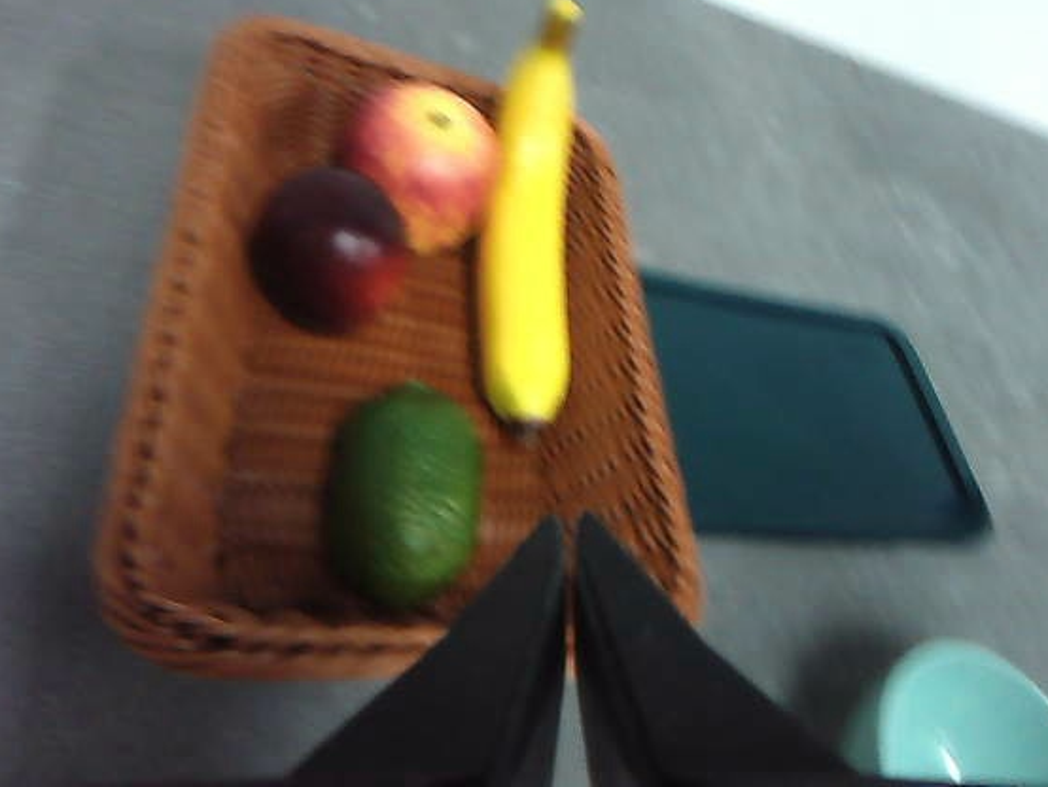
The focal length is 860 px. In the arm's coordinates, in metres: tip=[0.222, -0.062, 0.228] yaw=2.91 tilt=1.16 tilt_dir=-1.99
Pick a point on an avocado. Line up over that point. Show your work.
Avocado: pixel (401, 496)
Going straight down, the gripper lands: below the picture
Offset right in the picture ≈ 0.002 m
Offset up in the picture ≈ 0.095 m
Picture right, in the arm's axes = (cos(yaw), sin(yaw)) = (cos(2.91), sin(2.91)) = (-0.973, 0.230)
Picture up, in the arm's axes = (-sin(yaw), cos(yaw)) = (-0.230, -0.973)
Move = offset right × picture right + offset up × picture up = 0.002 × (-0.973, 0.230) + 0.095 × (-0.230, -0.973) = (-0.024, -0.092) m
Target = tip + move = (0.222, -0.062) + (-0.024, -0.092) = (0.198, -0.154) m
Distance to move = √((-0.024)² + (-0.092)²) = 0.095 m
Lined up before moving (within 0.02 m)? 0.095 ≥ 0.02, so no
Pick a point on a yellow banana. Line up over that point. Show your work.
Yellow banana: pixel (528, 241)
Going straight down, the gripper lands: below the picture
Offset right in the picture ≈ 0.041 m
Offset up in the picture ≈ 0.241 m
Picture right, in the arm's axes = (cos(yaw), sin(yaw)) = (cos(2.91), sin(2.91)) = (-0.973, 0.230)
Picture up, in the arm's axes = (-sin(yaw), cos(yaw)) = (-0.230, -0.973)
Move = offset right × picture right + offset up × picture up = 0.041 × (-0.973, 0.230) + 0.241 × (-0.230, -0.973) = (-0.095, -0.225) m
Target = tip + move = (0.222, -0.062) + (-0.095, -0.225) = (0.127, -0.287) m
Distance to move = √((-0.095)² + (-0.225)²) = 0.244 m
Lined up before moving (within 0.02 m)? 0.244 ≥ 0.02, so no
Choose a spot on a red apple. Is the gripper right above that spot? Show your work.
Red apple: pixel (426, 161)
Going straight down, the gripper lands: below the picture
Offset right in the picture ≈ -0.015 m
Offset up in the picture ≈ 0.242 m
Picture right, in the arm's axes = (cos(yaw), sin(yaw)) = (cos(2.91), sin(2.91)) = (-0.973, 0.230)
Picture up, in the arm's axes = (-sin(yaw), cos(yaw)) = (-0.230, -0.973)
Move = offset right × picture right + offset up × picture up = -0.015 × (-0.973, 0.230) + 0.242 × (-0.230, -0.973) = (-0.041, -0.239) m
Target = tip + move = (0.222, -0.062) + (-0.041, -0.239) = (0.181, -0.301) m
Distance to move = √((-0.041)² + (-0.239)²) = 0.242 m
Lined up (within 0.02 m)? 0.242 ≥ 0.02, so no
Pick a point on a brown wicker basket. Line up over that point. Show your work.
Brown wicker basket: pixel (180, 449)
Going straight down, the gripper lands: below the picture
Offset right in the picture ≈ -0.068 m
Offset up in the picture ≈ 0.096 m
Picture right, in the arm's axes = (cos(yaw), sin(yaw)) = (cos(2.91), sin(2.91)) = (-0.973, 0.230)
Picture up, in the arm's axes = (-sin(yaw), cos(yaw)) = (-0.230, -0.973)
Move = offset right × picture right + offset up × picture up = -0.068 × (-0.973, 0.230) + 0.096 × (-0.230, -0.973) = (0.044, -0.109) m
Target = tip + move = (0.222, -0.062) + (0.044, -0.109) = (0.266, -0.171) m
Distance to move = √(0.044² + (-0.109)²) = 0.118 m
Lined up before moving (within 0.02 m)? 0.118 ≥ 0.02, so no
